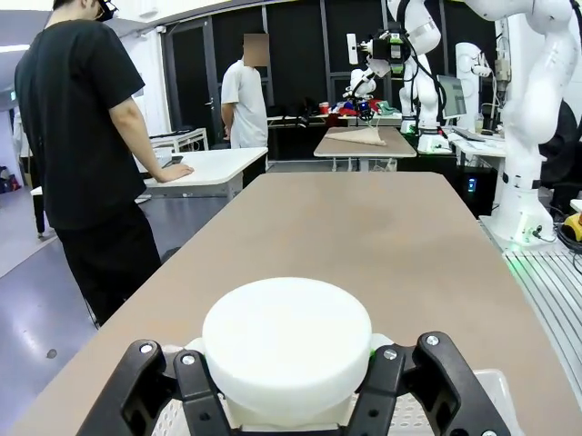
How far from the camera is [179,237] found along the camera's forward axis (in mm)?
2852

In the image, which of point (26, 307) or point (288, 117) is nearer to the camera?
point (26, 307)

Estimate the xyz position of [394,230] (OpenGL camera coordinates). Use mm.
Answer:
(203, -13, -623)

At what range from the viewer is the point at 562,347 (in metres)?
0.42

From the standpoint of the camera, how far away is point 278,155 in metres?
4.93

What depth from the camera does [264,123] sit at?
2546mm

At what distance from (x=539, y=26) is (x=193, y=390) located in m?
1.03

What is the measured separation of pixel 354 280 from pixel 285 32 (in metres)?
4.59

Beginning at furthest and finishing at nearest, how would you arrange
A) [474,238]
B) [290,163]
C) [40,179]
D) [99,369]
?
[290,163]
[40,179]
[474,238]
[99,369]

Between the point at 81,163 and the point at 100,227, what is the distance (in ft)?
0.76

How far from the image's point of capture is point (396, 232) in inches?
23.88

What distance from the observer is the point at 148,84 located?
16.236ft

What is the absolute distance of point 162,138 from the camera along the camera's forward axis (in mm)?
3774

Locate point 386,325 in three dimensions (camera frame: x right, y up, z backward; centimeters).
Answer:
(11.6, -12.4, -37.6)

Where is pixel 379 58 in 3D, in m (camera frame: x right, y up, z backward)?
(0.206, 0.381, -0.676)

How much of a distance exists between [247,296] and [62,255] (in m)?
3.35

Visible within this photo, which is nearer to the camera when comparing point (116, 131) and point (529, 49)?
point (116, 131)

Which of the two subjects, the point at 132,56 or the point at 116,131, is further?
the point at 132,56

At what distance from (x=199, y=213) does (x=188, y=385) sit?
3.46 meters

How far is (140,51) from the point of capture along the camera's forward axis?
4707mm

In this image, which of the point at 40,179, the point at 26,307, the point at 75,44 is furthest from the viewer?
the point at 26,307

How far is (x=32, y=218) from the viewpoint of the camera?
3677 mm

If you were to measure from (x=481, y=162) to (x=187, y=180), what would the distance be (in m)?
2.62
